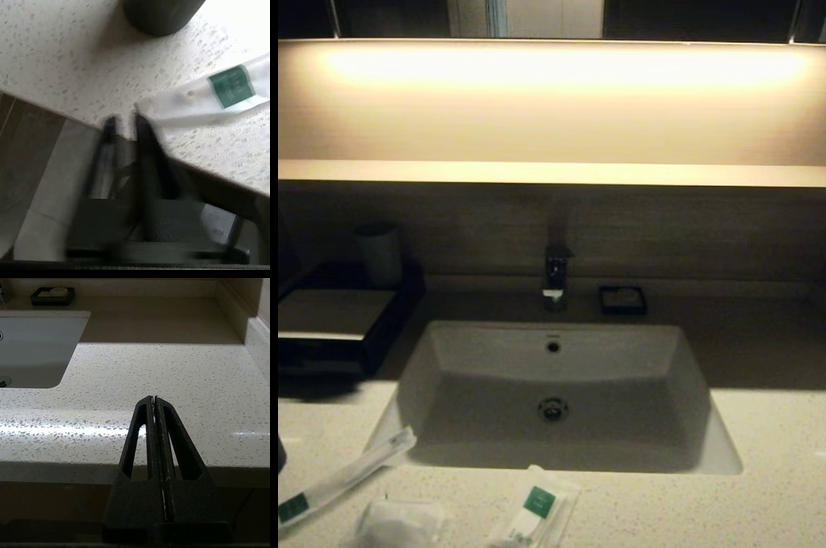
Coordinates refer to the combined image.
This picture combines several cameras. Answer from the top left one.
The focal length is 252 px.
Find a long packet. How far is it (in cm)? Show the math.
Location: (243, 89)
Edge pixels: (244, 62), (261, 103)
Span in the image = sqrt((261 - 244)**2 + (103 - 62)**2) = 44 px
Real span ~ 3.4 cm
Depth = focal length * real span / span in the image = 252 * 3.4 / 44 = 19.5 cm
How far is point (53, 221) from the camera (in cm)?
111.5
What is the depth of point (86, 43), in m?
0.207
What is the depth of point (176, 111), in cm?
19.5
